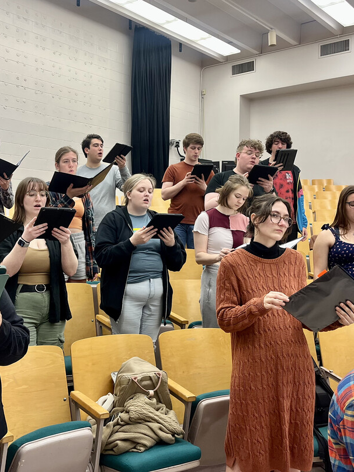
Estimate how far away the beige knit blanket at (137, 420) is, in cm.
208.0
